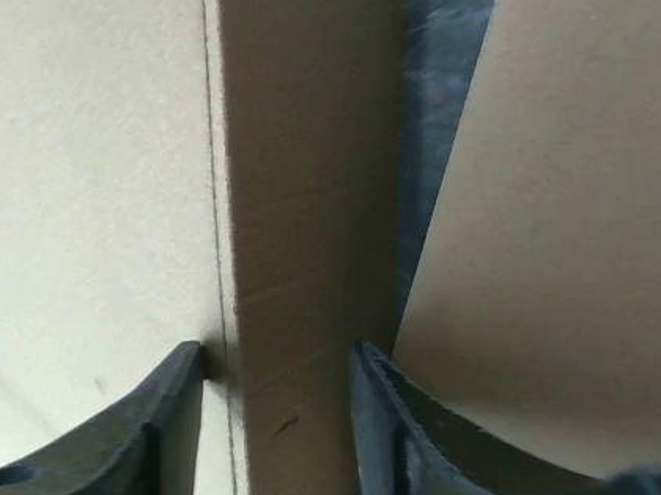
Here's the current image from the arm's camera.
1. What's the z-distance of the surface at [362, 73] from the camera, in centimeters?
About 15.5 cm.
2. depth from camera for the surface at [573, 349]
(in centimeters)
About 12.5 cm.
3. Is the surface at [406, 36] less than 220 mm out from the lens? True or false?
True.
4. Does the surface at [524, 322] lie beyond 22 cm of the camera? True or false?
False.
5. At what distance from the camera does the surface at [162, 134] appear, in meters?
About 0.146 m.
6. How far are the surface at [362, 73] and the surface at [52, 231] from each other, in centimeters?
About 11.5 cm.
